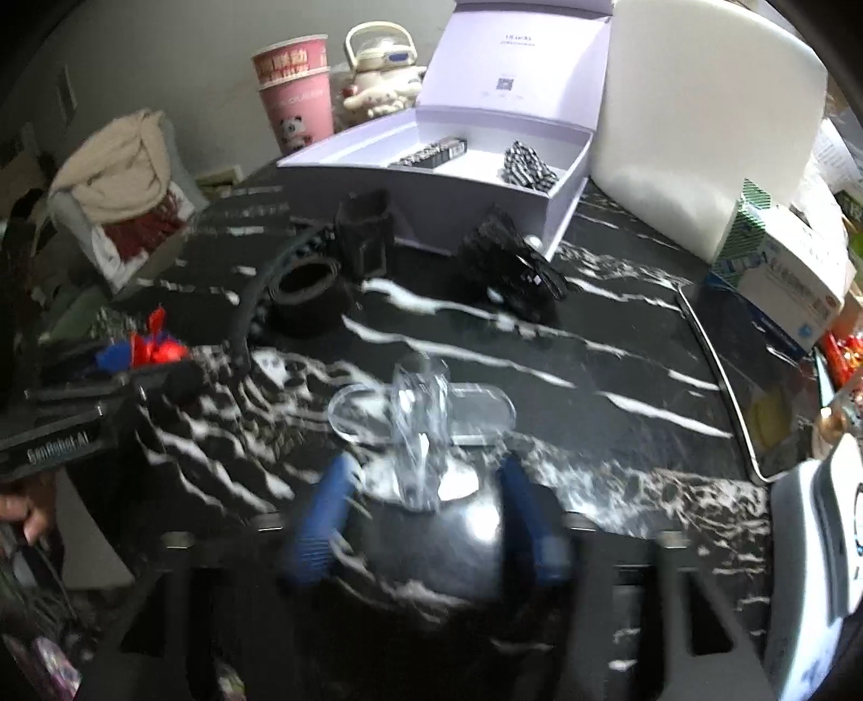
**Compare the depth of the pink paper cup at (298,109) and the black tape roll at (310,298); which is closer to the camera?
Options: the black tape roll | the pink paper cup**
the black tape roll

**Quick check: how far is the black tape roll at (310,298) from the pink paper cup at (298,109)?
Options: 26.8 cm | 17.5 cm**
26.8 cm

